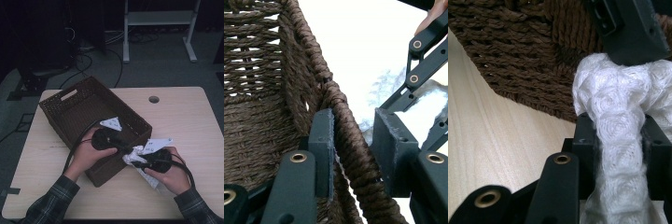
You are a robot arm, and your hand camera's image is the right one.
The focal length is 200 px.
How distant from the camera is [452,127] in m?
0.208

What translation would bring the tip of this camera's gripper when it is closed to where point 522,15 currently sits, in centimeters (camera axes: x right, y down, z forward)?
(-4.7, -5.9, 0.5)

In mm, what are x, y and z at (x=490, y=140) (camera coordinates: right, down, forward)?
(-62, 26, 197)

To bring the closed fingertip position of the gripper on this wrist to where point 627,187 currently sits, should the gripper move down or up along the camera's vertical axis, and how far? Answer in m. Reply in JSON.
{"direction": "down", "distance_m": 0.019}

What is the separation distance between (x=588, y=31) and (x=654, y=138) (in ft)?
0.200

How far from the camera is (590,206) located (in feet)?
0.243

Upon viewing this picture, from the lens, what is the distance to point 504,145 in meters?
0.193

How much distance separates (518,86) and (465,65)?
0.098 meters

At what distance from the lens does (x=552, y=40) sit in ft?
0.395

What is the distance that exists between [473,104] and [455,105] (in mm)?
17

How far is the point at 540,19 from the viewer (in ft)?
0.368

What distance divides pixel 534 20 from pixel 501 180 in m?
0.128

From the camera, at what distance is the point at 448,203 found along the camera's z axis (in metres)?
0.173

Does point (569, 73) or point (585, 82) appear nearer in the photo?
point (585, 82)

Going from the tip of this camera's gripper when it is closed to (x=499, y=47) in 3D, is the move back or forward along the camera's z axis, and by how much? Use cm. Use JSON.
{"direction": "forward", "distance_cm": 4.5}

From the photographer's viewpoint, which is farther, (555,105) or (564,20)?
(555,105)

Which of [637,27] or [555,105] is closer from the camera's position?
[637,27]

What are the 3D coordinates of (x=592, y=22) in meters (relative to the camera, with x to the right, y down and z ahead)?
(0.015, -0.042, 0.095)

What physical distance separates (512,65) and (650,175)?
13.4cm

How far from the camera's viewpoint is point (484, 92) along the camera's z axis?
8.90 inches

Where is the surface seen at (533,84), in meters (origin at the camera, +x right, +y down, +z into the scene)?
(-0.021, -0.023, 0.174)

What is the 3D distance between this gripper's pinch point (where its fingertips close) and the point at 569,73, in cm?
4.8

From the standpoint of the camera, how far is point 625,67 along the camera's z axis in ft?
0.240

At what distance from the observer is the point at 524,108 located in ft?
0.692

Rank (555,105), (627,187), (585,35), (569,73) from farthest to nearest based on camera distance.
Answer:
(555,105)
(569,73)
(585,35)
(627,187)

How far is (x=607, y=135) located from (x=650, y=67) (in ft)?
0.097

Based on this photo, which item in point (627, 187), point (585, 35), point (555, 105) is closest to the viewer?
point (627, 187)
